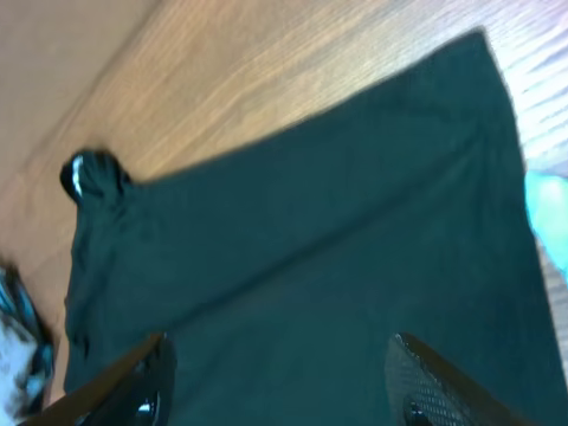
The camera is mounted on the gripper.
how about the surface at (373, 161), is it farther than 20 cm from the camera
yes
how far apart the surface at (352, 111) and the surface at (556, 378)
24.1 cm
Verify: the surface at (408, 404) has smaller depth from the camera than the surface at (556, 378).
yes
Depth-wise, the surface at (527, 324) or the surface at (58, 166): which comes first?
the surface at (527, 324)
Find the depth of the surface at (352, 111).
32.0 cm
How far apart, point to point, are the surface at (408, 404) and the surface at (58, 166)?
62.3 cm
